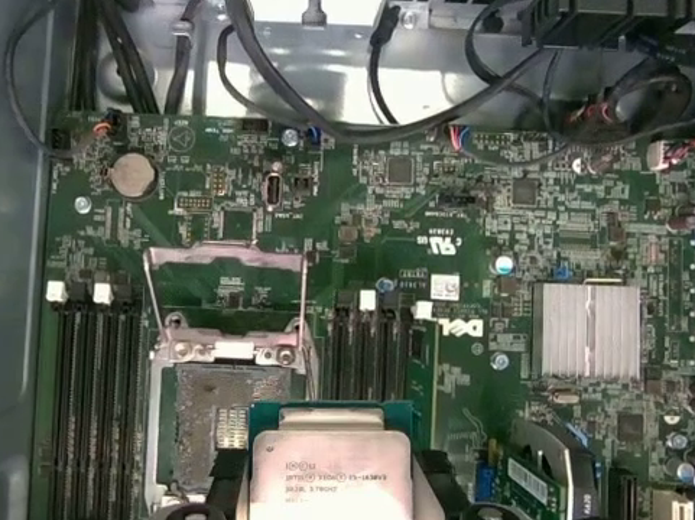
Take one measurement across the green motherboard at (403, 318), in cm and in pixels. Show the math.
True span: about 29.9 cm
Endpoints: (41, 328), (693, 311)
Span in pixels = sqrt((693 - 41)^2 + (328 - 311)^2) = 652 px
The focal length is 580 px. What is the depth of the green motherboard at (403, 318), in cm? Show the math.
Distance = focal length * true span / span in pixels = 580 * 29.9 / 652 = 26.6 cm
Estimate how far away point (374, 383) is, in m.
0.256
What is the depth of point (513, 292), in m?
0.260
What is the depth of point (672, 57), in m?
0.199
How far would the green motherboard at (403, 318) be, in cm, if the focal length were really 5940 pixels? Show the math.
Distance = focal length * true span / span in pixels = 5940 * 29.9 / 652 = 272.4 cm
